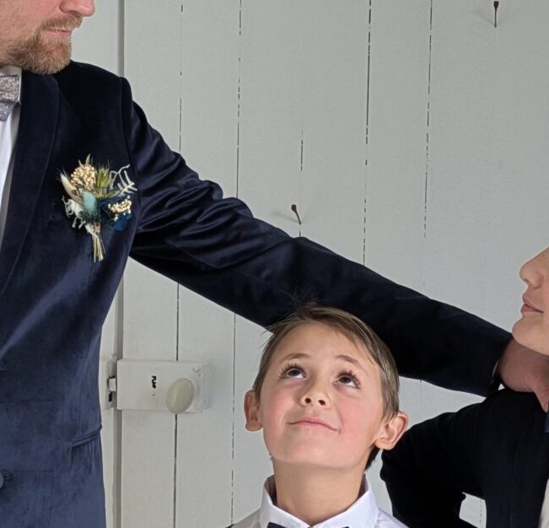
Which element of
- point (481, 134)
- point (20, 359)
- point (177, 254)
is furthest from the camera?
point (481, 134)

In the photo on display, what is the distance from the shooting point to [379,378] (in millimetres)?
1801

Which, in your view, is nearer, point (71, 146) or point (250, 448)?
point (71, 146)

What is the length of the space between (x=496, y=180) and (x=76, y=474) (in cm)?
135

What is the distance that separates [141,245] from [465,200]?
101 cm

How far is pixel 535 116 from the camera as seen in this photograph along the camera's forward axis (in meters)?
2.74

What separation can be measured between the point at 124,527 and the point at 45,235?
4.62ft

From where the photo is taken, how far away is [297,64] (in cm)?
282

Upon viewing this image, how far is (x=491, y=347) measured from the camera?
182cm

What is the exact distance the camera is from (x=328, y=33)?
9.18 feet

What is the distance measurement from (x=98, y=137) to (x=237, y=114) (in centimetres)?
102

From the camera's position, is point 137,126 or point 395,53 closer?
point 137,126

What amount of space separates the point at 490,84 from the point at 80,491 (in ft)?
4.65

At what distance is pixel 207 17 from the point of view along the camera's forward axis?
2.84 metres

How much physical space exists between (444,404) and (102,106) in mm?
1268

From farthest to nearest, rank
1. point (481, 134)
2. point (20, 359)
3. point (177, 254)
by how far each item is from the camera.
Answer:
point (481, 134) > point (177, 254) > point (20, 359)

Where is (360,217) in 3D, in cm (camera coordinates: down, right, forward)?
(-10, 19, 281)

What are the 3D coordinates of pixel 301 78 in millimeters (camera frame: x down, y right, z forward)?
(-417, 61, 2817)

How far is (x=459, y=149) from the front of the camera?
2.77m

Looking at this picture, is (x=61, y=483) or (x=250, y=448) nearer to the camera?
(x=61, y=483)

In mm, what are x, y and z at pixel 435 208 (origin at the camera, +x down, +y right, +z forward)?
(-123, 359, 2787)

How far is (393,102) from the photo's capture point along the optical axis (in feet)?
9.14

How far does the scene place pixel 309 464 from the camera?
1.72m
